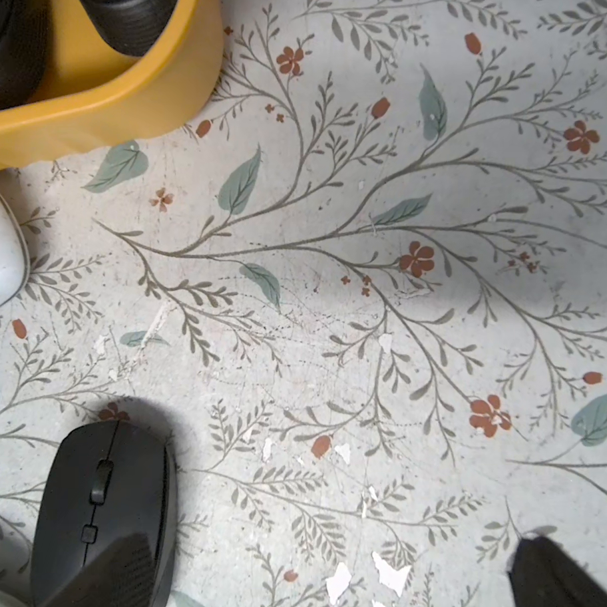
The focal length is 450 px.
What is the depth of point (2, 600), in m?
0.199
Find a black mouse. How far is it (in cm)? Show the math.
Position in the image: (109, 496)
Edges: (39, 508), (175, 537)
Size in the image = √((175 - 39)² + (537 - 508)²) = 139 px
Physical size ≈ 5.9 cm
Depth = focal length · physical size / size in the image = 450 · 5.9 / 139 = 19.1 cm
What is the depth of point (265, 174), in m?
0.217
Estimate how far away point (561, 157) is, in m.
0.209
